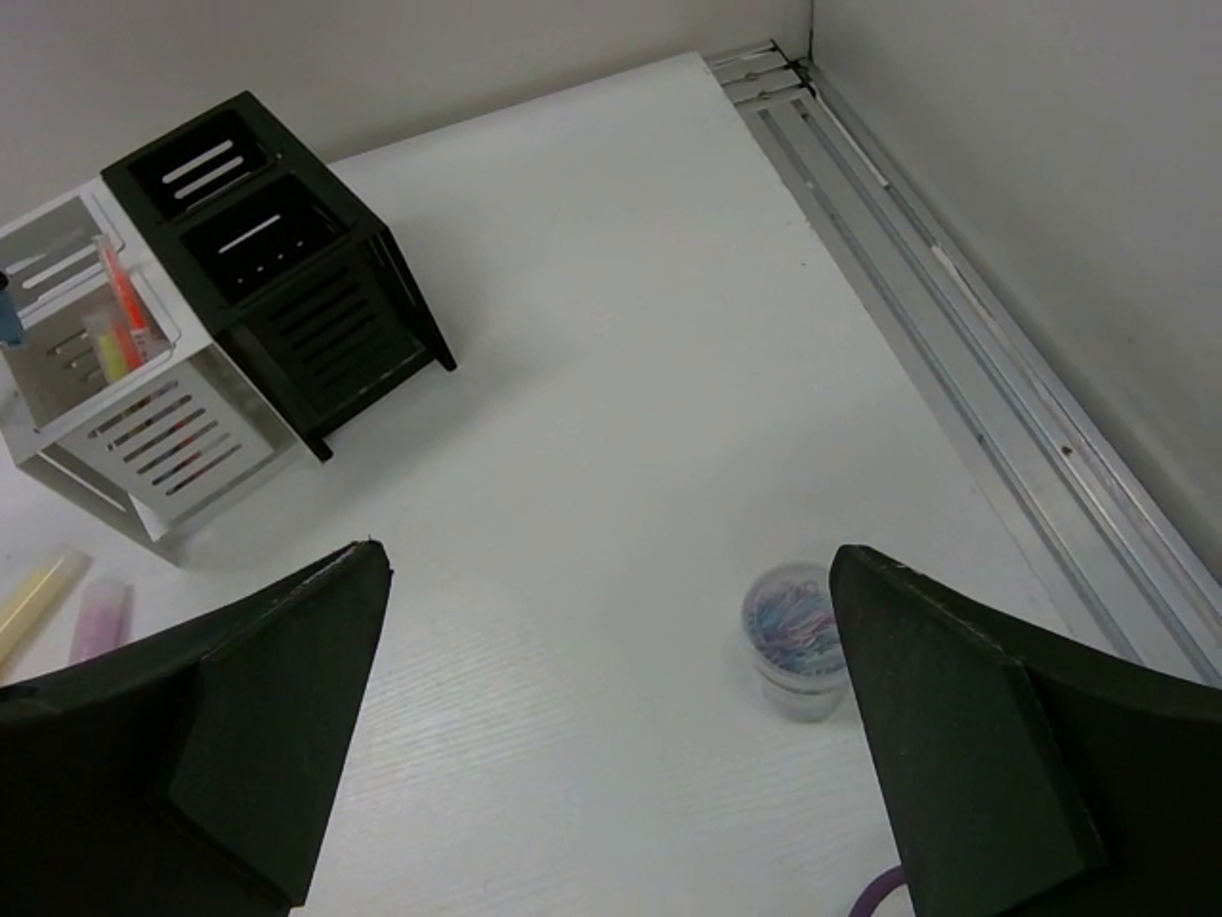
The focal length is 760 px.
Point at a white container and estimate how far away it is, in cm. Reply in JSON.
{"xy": [791, 631], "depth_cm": 34.8}
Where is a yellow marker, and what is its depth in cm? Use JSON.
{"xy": [52, 577], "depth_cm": 46.0}
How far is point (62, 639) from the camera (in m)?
0.45
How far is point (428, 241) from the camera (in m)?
0.58
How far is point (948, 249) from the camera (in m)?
0.54
